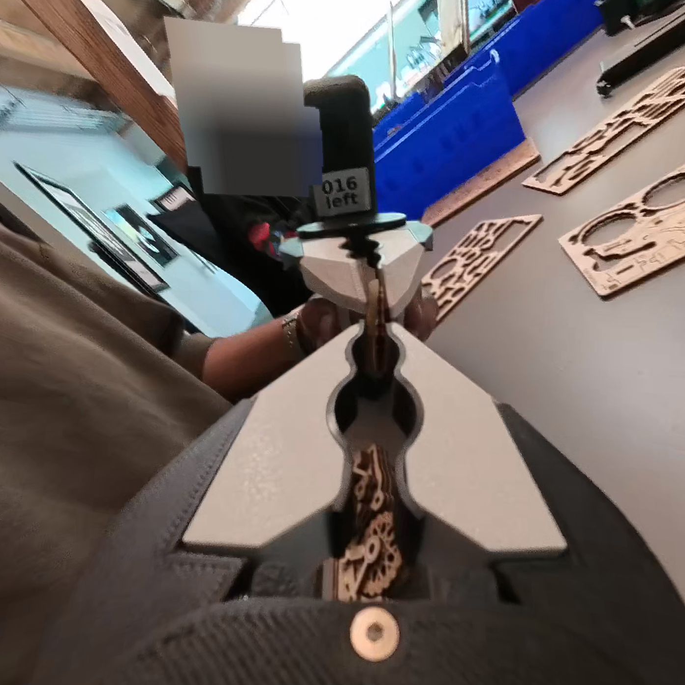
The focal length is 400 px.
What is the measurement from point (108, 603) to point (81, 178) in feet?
18.246

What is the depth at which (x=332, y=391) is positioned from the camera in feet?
0.320

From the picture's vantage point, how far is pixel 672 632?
0.048 meters

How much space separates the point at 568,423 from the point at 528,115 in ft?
2.043

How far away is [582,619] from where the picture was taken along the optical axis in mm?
50

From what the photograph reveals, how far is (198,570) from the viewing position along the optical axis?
0.061m

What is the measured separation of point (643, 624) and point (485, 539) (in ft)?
0.074

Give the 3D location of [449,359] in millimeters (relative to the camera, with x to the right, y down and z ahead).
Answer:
(78, 13, 278)

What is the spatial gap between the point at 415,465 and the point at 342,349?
4.6cm

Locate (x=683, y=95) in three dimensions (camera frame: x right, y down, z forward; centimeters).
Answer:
(28.6, -20.5, 31.5)

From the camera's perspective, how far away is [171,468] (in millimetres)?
79

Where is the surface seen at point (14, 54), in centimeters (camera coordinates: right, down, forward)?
(-284.3, -251.2, 390.8)

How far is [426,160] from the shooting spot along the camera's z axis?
0.551 meters

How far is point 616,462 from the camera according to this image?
14.4 cm

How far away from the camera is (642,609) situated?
0.166 feet

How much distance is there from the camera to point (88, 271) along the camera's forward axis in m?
0.370
